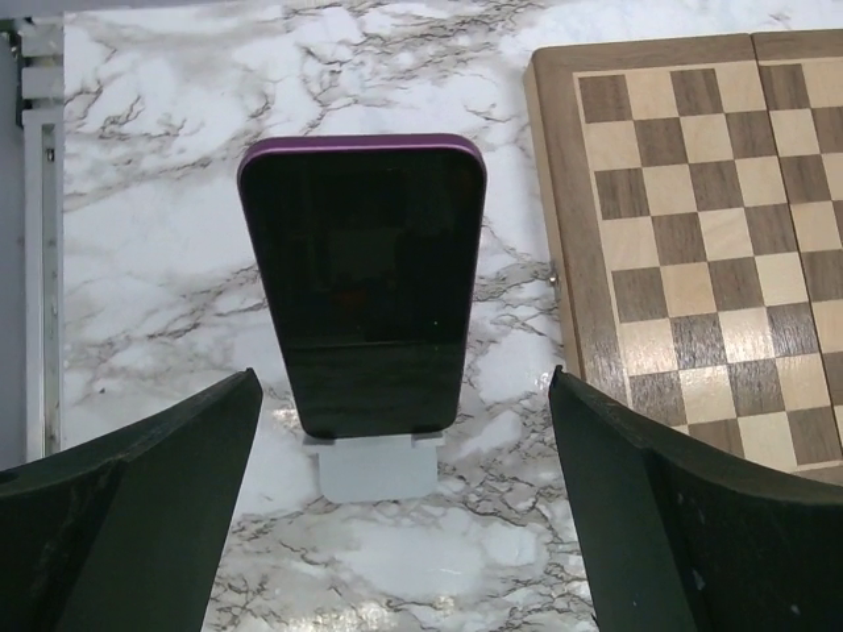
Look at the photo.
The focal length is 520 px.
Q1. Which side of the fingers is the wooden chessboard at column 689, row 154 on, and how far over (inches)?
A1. 6.6in to the right

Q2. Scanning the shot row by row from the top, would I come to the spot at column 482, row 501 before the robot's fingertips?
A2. no

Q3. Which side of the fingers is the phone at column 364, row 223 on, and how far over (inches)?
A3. 0.5in to the left

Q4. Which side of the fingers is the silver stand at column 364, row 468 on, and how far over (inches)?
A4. 1.1in to the left

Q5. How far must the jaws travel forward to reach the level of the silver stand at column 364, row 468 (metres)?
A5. around 0.040m

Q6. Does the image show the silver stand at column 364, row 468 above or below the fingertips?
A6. below

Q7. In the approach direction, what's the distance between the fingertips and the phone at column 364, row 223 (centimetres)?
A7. around 4.2cm

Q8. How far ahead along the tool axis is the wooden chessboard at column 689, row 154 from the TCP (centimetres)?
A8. around 19.8cm

